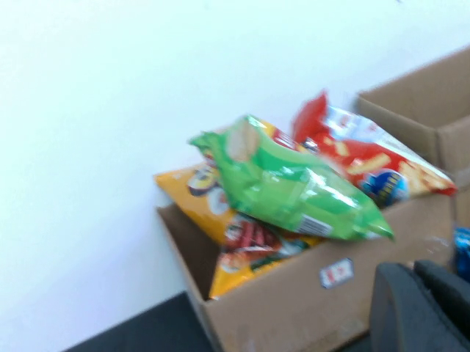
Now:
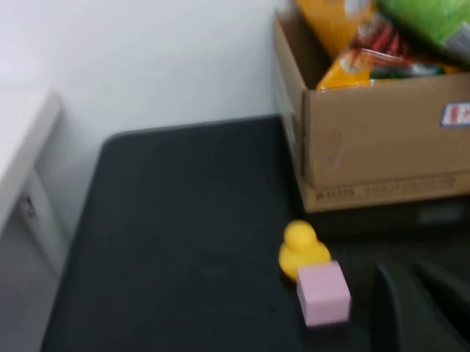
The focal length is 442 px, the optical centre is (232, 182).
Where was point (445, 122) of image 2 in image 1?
[326, 283]
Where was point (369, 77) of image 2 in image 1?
[251, 269]
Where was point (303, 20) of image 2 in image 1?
[181, 212]
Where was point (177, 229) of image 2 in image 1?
out of view
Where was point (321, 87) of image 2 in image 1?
[213, 296]
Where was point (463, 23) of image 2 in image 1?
[303, 215]
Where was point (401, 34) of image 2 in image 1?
[262, 225]
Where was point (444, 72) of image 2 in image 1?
[308, 245]
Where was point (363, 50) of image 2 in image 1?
[236, 251]
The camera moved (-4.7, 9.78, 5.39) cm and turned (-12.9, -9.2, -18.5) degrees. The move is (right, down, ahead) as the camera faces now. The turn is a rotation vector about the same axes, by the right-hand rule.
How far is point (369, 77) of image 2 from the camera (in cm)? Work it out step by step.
Same point in image 1: (251, 269)
Lens distortion: small
With the camera's turn undone = (251, 269) rotated by (12.9, 9.2, 18.5) degrees = (308, 183)
Shift in y = 183 - 77 = 106 px
Pixels from centre = 183 - 182 = 1 px
Depth = (focal length * move down - pixels from centre * move ahead) / shift = (442 * 9.78 - 1 * 5.39) / 106 = (4322.76 - 5.39) / 106 = 4317.37 / 106 = 40.7 cm
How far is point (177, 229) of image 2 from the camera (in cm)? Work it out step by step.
Same point in image 1: out of view, so can't triangulate
Depth: about 48.3 cm
